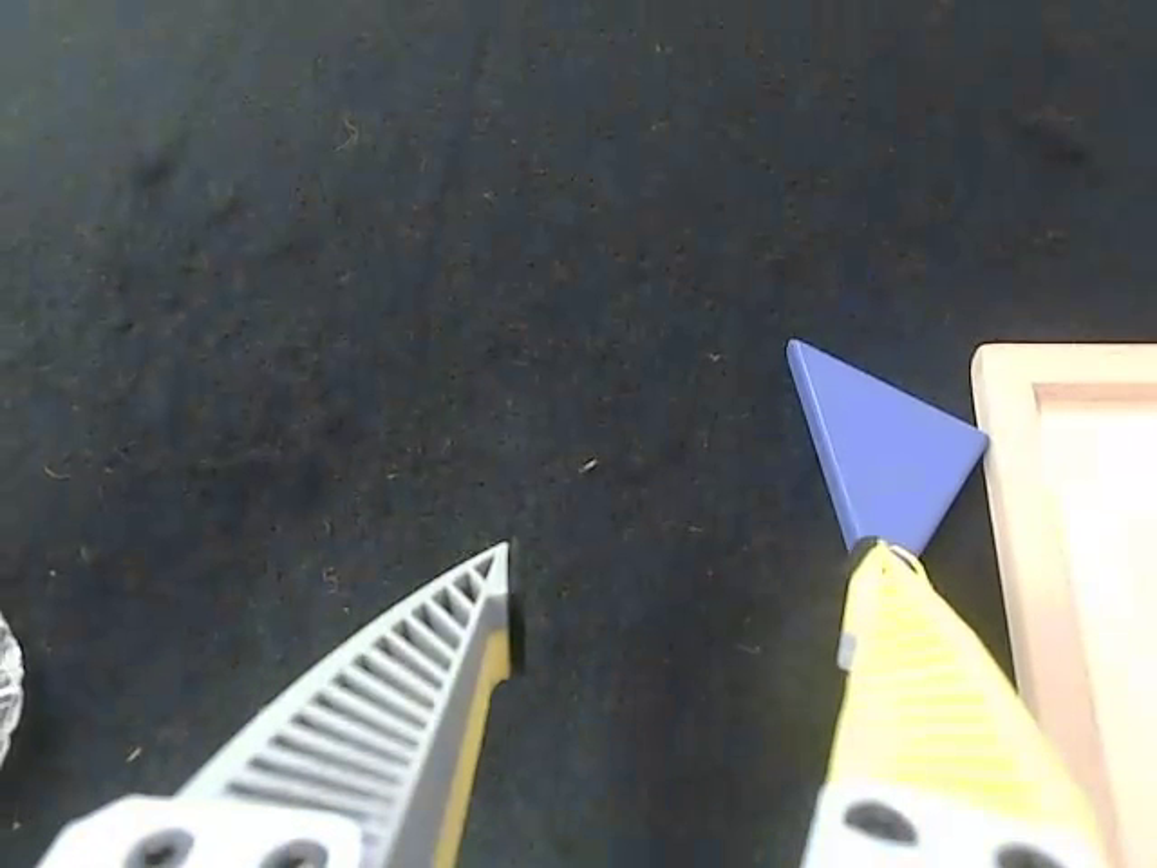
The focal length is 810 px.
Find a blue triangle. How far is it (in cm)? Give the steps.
Location: (886, 454)
Edges: (833, 503), (892, 385)
Size in the image = √((892 - 833)² + (503 - 385)²) = 132 px
Actual size ≈ 3.0 cm
Distance from the camera = focal length · actual size / size in the image = 810 · 3.0 / 132 = 18.4 cm
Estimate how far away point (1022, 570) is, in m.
0.160
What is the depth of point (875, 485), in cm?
16.9
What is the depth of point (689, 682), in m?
0.163
